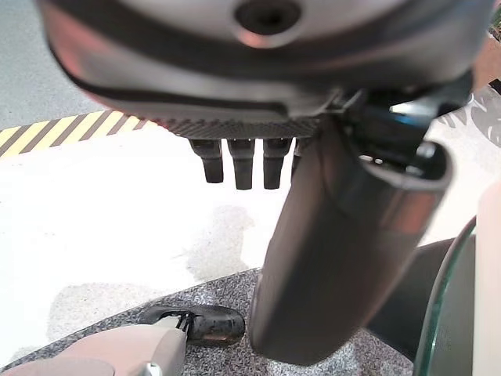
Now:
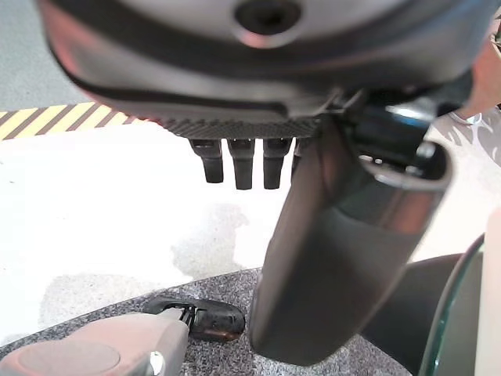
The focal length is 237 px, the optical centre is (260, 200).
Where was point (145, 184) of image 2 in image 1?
[133, 193]
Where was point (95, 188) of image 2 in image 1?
[83, 201]
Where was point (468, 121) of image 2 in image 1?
hidden
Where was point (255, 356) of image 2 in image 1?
[258, 359]
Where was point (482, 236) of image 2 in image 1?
[474, 218]
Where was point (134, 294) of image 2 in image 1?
[130, 306]
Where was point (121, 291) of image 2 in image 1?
[116, 303]
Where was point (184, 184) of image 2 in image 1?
[173, 189]
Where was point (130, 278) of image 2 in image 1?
[124, 289]
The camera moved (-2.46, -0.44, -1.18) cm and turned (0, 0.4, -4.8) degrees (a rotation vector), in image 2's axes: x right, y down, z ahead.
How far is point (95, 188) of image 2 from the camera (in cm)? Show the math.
Same point in image 1: (83, 201)
Lens distortion: small
Without the rotation = (83, 201) rotated by (0, -0.4, 4.8) degrees = (81, 186)
Disparity in x = 81 - 95 = -14 px
Pixels from centre = 81 - 260 = -179 px
Depth = (focal length * move right - pixels from centre * move ahead) / disparity = (237 * (-2.46) - (-179) * (-1.18)) / (-14) = (-583.02 - 211.22) / (-14) = -794.24 / (-14) = 56.7 cm
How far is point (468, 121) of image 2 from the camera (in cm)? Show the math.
Same point in image 1: hidden, so can't triangulate
Estimated depth: about 103.3 cm
